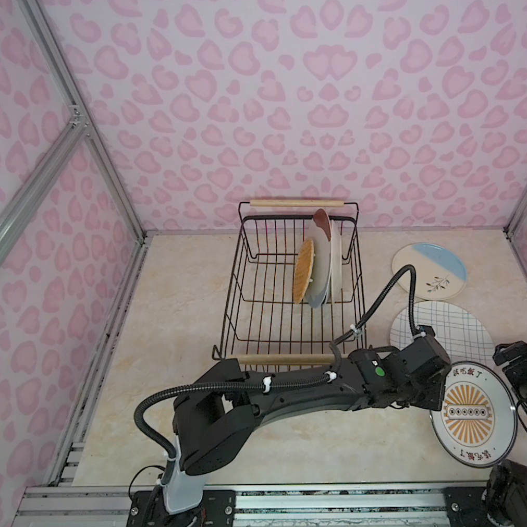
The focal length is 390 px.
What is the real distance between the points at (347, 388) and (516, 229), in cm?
96.7
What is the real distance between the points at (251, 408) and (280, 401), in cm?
4.0
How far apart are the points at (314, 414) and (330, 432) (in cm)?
5.2
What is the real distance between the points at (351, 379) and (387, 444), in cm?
37.5
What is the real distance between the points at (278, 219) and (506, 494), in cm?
77.0
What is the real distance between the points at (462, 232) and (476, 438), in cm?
65.1
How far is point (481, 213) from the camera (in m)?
1.23
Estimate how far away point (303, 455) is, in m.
0.82
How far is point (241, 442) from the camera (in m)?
0.46
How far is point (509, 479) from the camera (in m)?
0.66
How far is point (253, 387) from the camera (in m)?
0.48
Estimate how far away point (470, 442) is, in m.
0.77
